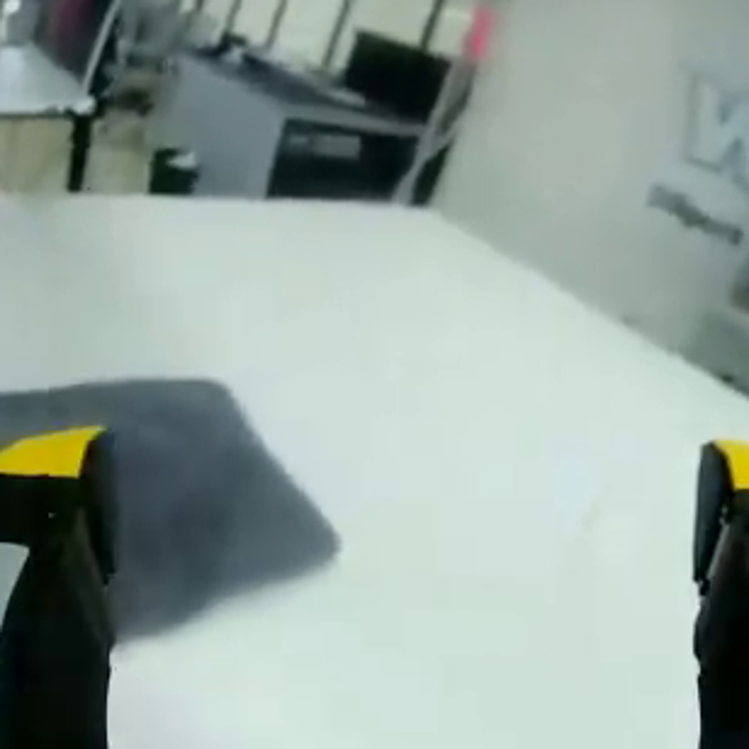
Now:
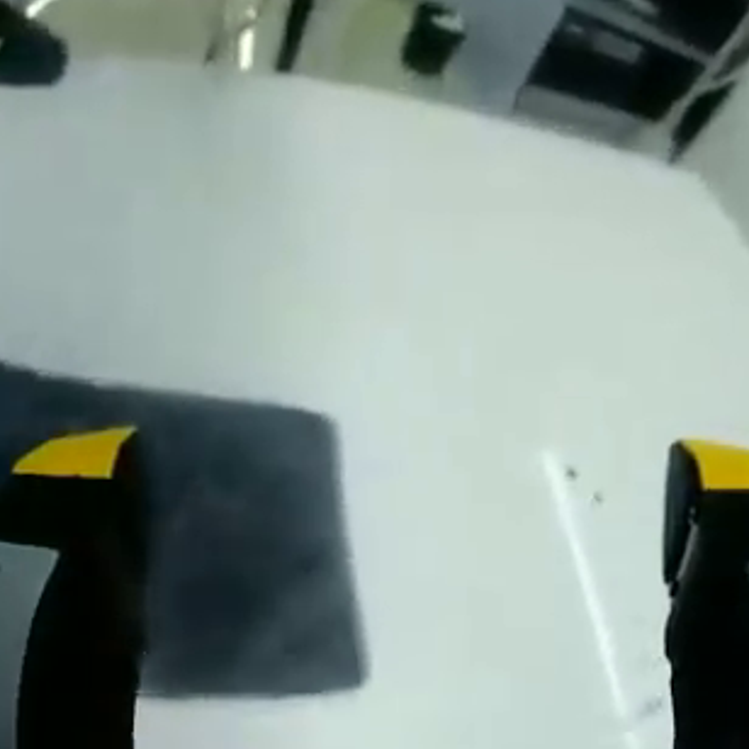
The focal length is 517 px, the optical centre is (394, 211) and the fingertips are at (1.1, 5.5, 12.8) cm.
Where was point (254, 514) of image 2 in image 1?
[209, 506]
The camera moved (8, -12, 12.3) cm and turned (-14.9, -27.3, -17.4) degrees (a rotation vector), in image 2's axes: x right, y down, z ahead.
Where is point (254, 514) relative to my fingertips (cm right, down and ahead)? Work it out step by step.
Same point in image 1: (209, 506)
Lens distortion: too large to triangulate
Estimated depth ≈ 25.0 cm
Right of the camera ≈ -8.0 cm
Down from the camera ≈ 17.3 cm
From the fingertips = (right, down, depth) - fingertips = (-8.0, 17.3, 25.0) - (1.1, 5.5, 12.8) = (-9.1, 11.8, 12.2) cm
Would the fingertips close on that exact spot? no
